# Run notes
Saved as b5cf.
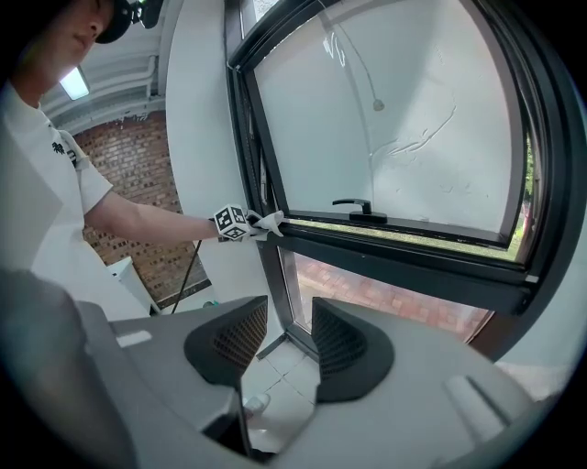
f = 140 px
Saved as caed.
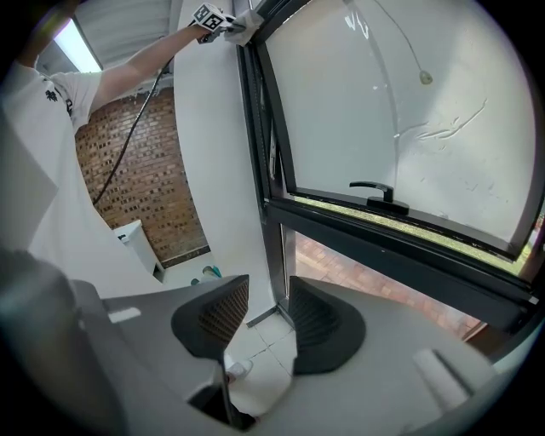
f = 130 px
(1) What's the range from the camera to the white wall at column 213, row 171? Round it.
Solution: About 43 cm
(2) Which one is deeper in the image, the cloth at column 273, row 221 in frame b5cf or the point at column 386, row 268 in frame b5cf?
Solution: The cloth at column 273, row 221 in frame b5cf
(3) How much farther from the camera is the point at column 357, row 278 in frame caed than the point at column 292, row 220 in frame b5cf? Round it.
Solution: 51 cm
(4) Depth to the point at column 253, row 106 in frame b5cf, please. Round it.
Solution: About 43 cm
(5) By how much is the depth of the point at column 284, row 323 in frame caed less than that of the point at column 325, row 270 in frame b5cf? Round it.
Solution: 88 cm
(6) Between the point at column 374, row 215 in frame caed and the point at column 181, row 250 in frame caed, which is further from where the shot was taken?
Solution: The point at column 181, row 250 in frame caed
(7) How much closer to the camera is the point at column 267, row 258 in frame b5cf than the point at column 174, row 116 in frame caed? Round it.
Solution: 40 cm
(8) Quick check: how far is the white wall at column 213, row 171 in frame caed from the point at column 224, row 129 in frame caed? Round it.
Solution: About 16 cm
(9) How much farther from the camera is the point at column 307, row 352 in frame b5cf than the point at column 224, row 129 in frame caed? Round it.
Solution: 32 cm
